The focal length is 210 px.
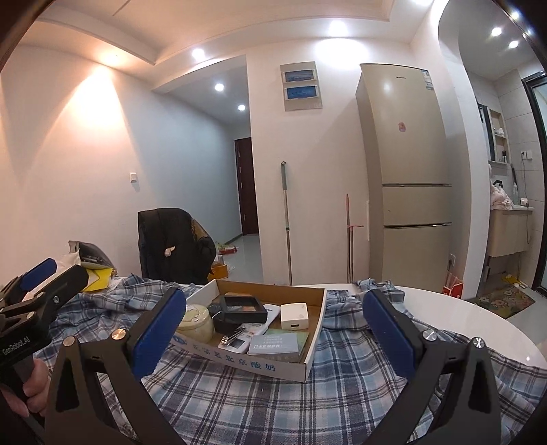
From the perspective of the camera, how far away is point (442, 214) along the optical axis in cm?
100.5

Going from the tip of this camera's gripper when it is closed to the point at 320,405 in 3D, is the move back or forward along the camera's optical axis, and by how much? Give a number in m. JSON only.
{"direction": "forward", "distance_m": 0.035}

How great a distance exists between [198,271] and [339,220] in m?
1.190

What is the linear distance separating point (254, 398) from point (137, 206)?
7.316 feet

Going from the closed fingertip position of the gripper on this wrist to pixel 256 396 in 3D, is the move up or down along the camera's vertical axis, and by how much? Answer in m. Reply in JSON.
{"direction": "down", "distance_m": 0.157}

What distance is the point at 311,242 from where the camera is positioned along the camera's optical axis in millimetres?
1723

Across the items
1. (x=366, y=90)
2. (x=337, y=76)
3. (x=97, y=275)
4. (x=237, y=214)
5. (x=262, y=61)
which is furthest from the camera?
(x=237, y=214)

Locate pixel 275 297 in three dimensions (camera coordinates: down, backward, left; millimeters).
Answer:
(133, -393, -5)

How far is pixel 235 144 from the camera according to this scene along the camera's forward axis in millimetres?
4375

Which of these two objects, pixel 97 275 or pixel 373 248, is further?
pixel 373 248

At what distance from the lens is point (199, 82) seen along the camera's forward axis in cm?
207.1

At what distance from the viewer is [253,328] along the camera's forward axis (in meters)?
0.300

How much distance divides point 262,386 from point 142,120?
2581mm

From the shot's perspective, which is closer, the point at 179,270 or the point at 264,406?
the point at 264,406

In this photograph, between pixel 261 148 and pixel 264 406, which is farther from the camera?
pixel 261 148

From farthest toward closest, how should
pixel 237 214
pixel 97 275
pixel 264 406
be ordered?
pixel 237 214 → pixel 97 275 → pixel 264 406

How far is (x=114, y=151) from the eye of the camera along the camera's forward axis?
1.497 meters

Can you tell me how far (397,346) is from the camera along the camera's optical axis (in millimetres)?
66

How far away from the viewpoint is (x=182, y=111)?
8.298 ft

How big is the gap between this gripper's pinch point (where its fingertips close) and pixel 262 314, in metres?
0.204

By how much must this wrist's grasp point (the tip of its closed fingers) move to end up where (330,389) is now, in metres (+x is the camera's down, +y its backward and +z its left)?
(0.150, -0.057, -0.067)

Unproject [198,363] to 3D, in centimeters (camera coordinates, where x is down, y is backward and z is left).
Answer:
(19.1, -24.0, 10.5)

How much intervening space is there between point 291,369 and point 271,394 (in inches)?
1.62

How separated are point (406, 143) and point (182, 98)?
289.4 centimetres

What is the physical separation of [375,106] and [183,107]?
268.5cm

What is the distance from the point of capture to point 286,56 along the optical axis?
4.820 feet

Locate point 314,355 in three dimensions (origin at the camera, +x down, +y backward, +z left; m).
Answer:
(0.177, -0.252, -0.058)
